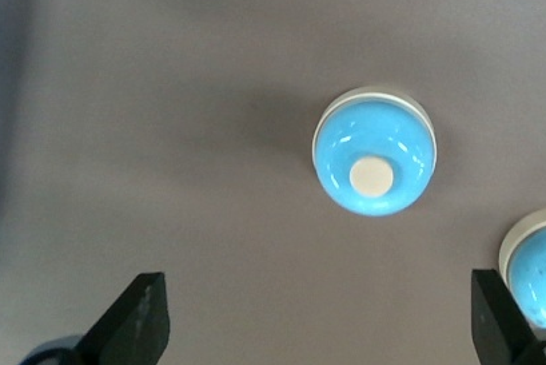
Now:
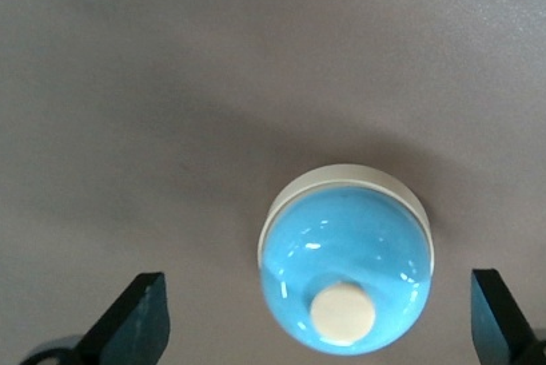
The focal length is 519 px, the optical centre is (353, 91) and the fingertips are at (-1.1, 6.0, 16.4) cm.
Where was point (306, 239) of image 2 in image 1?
[342, 134]
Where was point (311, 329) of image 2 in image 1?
[350, 187]
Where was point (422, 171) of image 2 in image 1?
[427, 94]
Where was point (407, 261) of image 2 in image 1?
[416, 146]
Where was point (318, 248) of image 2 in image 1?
[351, 137]
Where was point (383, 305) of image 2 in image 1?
[400, 171]
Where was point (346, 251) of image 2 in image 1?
[370, 138]
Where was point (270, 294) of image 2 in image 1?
[322, 174]
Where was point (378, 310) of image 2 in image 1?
[397, 175]
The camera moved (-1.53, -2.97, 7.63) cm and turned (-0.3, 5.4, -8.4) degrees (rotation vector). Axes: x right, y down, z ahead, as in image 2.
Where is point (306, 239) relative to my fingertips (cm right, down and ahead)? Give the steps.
Match in image 1: (342, 134)
Lens distortion: small
Without the rotation = (342, 134) rotated by (0.3, -5.4, 8.4) degrees = (287, 126)
Shift in y = 126 - 239 = -113 px
Pixels from centre = 126 - 91 = 35 px
Depth = (focal length × move down - pixels from centre × move ahead) / shift = (519 × (-2.97) - 35 × 7.63) / (-113) = (-1541.43 - 267.05) / (-113) = -1808.48 / (-113) = 16.0 cm
Right of the camera = (x - centre x) × depth / focal length = (306 - 353) × 16.0 / 519 = -1.4 cm
Down from the camera = (y - centre y) × depth / focal length = (239 - 91) × 16.0 / 519 = 4.6 cm
From the fingertips = (right, down, depth) - fingertips = (-1.4, 4.6, 16.0) - (-1.1, 6.0, 16.4) = (-0.3, -1.4, -0.4) cm
If I closed now, would that point be between the fingertips? maybe
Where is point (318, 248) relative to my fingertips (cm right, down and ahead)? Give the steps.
Match in image 1: (351, 137)
Lens distortion: small
Without the rotation = (351, 137) rotated by (0.3, -5.4, 8.4) degrees = (296, 130)
Shift in y = 130 - 248 = -118 px
Pixels from centre = 130 - 91 = 39 px
Depth = (focal length × move down - pixels from centre × move ahead) / shift = (519 × (-2.97) - 39 × 7.63) / (-118) = (-1541.43 - 297.57) / (-118) = -1839 / (-118) = 15.6 cm
Right of the camera = (x - centre x) × depth / focal length = (318 - 353) × 15.6 / 519 = -1.1 cm
Down from the camera = (y - centre y) × depth / focal length = (248 - 91) × 15.6 / 519 = 4.7 cm
From the fingertips = (right, down, depth) - fingertips = (-1.1, 4.7, 15.6) - (-1.1, 6.0, 16.4) = (0.0, -1.3, -0.8) cm
If I closed now, would that point be between the fingertips? maybe
